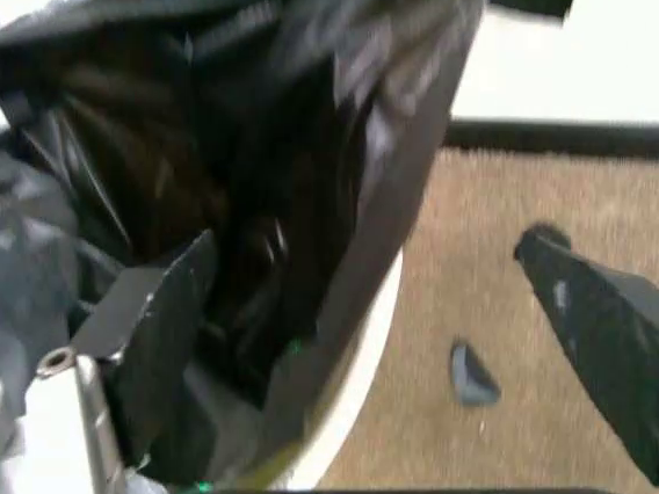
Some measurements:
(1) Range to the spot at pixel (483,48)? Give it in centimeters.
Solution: 46.5 centimeters or so.
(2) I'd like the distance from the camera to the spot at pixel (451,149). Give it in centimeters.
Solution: It's 58.8 centimeters away.
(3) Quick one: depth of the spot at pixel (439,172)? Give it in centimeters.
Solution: The camera is 58.4 centimeters from the spot at pixel (439,172).
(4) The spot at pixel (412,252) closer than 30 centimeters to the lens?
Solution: No.
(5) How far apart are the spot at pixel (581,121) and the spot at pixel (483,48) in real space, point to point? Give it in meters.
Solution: I'd say 0.160 meters.
